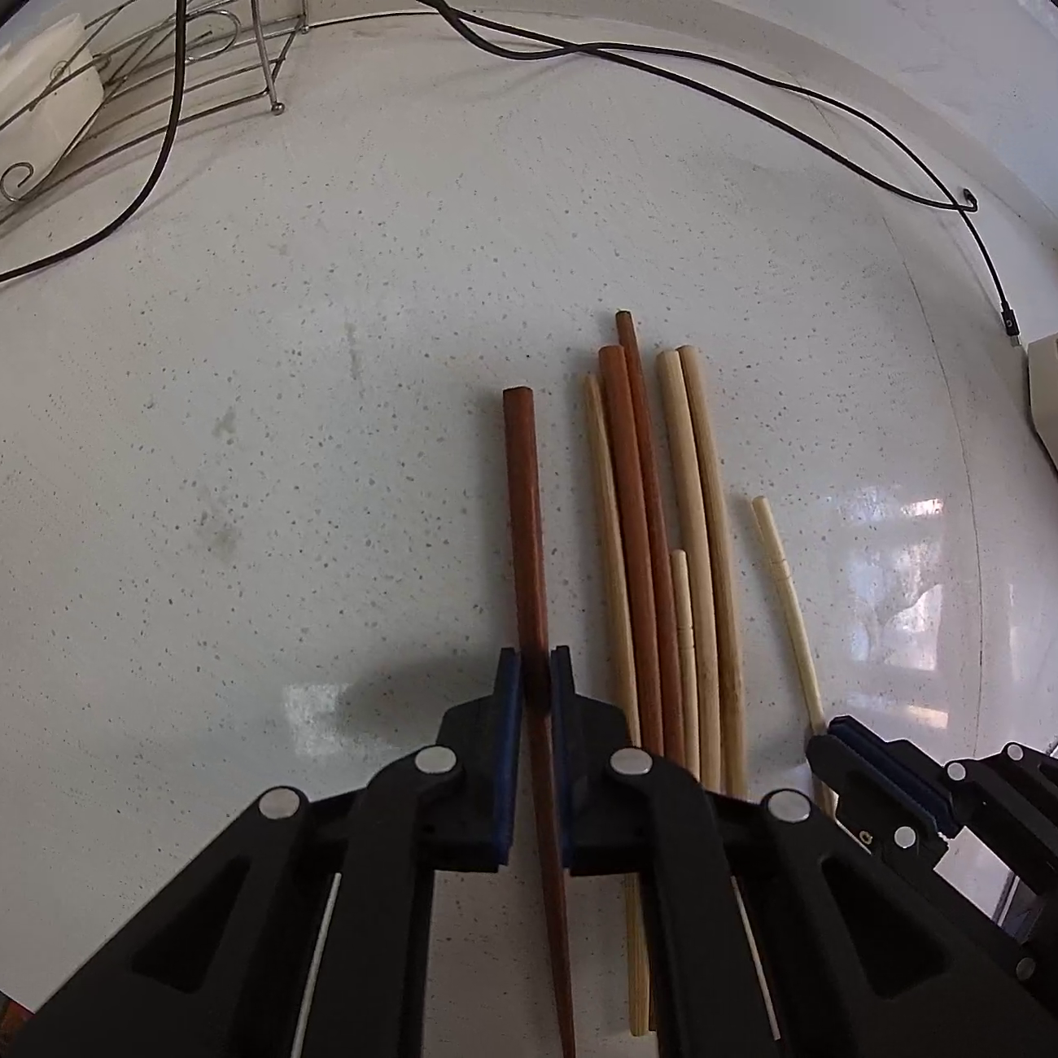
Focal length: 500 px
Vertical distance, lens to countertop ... 132 millimetres
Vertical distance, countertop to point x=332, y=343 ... 0 millimetres
